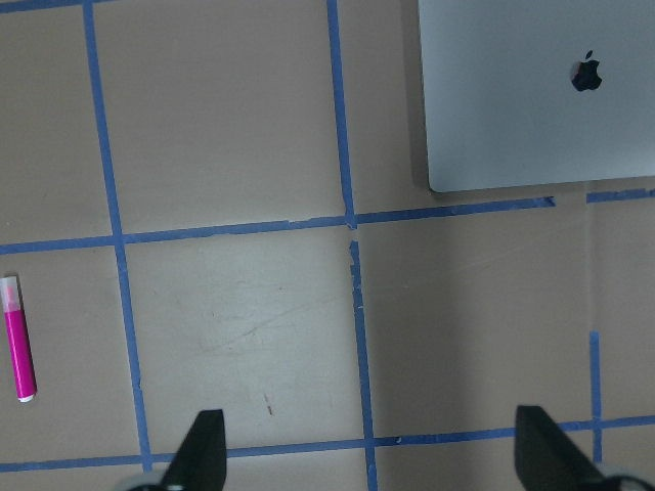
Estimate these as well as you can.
> Point (483,99): less than 27 cm from camera? Yes or no?
No.
> Give the depth of point (490,237) relative to the camera.
Roughly 48.5 cm.
> Distance of point (580,341) from the lens?
Roughly 50.0 cm.
